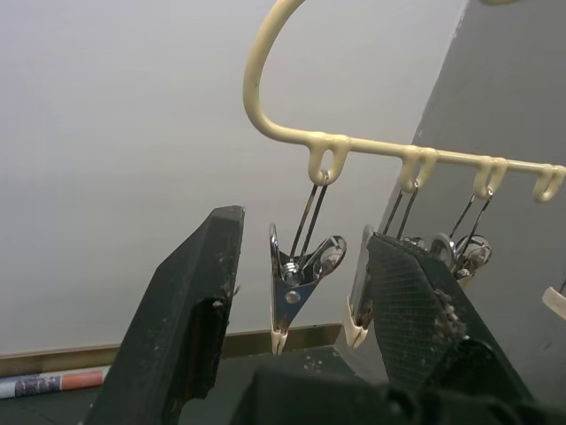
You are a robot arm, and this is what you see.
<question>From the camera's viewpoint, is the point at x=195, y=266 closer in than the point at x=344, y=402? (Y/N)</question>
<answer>N</answer>
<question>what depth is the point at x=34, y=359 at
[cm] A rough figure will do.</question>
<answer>82 centimetres</answer>
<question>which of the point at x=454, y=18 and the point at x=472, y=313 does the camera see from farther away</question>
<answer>The point at x=454, y=18</answer>
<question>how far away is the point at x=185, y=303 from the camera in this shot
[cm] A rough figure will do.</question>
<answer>6 centimetres</answer>
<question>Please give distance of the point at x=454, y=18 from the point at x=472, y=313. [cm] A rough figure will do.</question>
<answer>101 centimetres</answer>
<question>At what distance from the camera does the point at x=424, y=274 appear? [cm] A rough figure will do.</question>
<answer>7 centimetres</answer>
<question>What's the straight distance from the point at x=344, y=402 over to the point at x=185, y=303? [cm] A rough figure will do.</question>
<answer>3 centimetres</answer>
